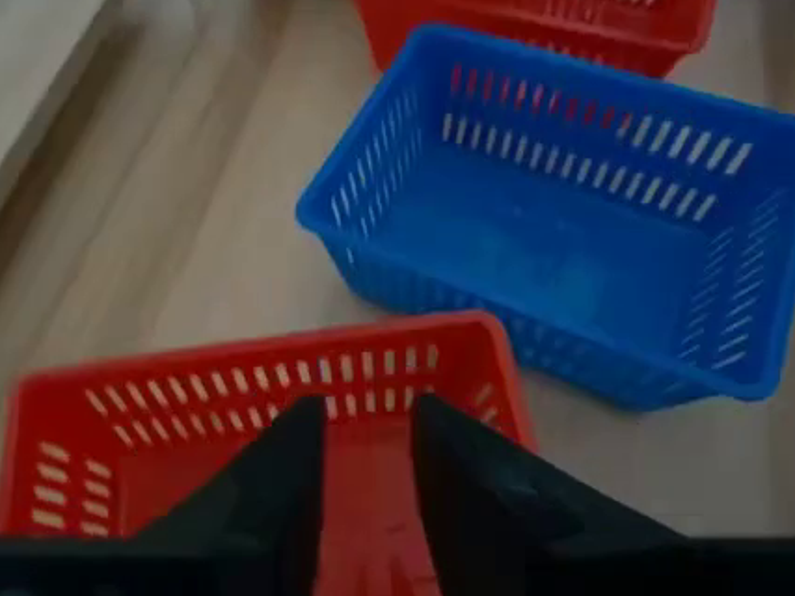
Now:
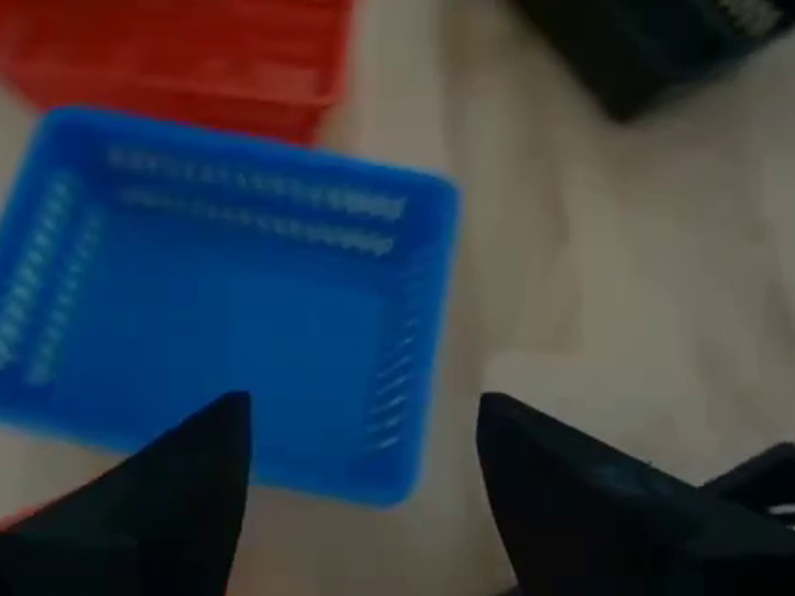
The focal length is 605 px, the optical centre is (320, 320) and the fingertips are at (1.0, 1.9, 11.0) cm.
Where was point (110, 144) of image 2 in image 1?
[467, 64]
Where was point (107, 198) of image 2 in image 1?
[432, 125]
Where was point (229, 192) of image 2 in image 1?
[566, 129]
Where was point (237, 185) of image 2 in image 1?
[578, 120]
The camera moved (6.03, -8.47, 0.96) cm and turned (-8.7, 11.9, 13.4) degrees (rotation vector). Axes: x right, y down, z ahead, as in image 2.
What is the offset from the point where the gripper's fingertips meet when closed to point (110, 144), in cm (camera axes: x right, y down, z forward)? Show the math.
Match in image 1: (467, 64)
Lens distortion: small
Without the rotation = (467, 64) rotated by (8.7, -11.9, -13.4) degrees = (268, -61)
Disparity in y = -61 - 144 = -205 px
Pixels from centre = -61 - 320 = -381 px
Depth = (focal length × move down - pixels from centre × move ahead) / disparity = (605 × (-8.47) - (-381) × 0.96) / (-205) = (-5124.35 - (-365.76)) / (-205) = -4758.59 / (-205) = 23.2 cm
Right of the camera = (x - centre x) × depth / focal length = (110 - 320) × 23.2 / 605 = -8.1 cm
Down from the camera = (y - centre y) × depth / focal length = (144 - 320) × 23.2 / 605 = -6.7 cm
From the fingertips = (right, down, depth) - fingertips = (-8.1, -6.7, 23.2) - (1.0, 1.9, 11.0) = (-9.1, -8.6, 12.2) cm
Would closing now pinch that exact spot? no
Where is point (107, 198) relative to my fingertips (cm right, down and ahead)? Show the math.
Match in image 1: (432, 125)
Lens distortion: small
Without the rotation = (432, 125) rotated by (8.7, -11.9, -13.4) degrees = (247, 13)
Disparity in y = 13 - 198 = -185 px
Pixels from centre = 13 - 320 = -307 px
Depth = (focal length × move down - pixels from centre × move ahead) / disparity = (605 × (-8.47) - (-307) × 0.96) / (-185) = (-5124.35 - (-294.72)) / (-185) = -4829.63 / (-185) = 26.1 cm
Right of the camera = (x - centre x) × depth / focal length = (107 - 320) × 26.1 / 605 = -9.2 cm
Down from the camera = (y - centre y) × depth / focal length = (198 - 320) × 26.1 / 605 = -5.3 cm
From the fingertips = (right, down, depth) - fingertips = (-9.2, -5.3, 26.1) - (1.0, 1.9, 11.0) = (-10.2, -7.2, 15.1) cm
Would closing now pinch that exact spot? no
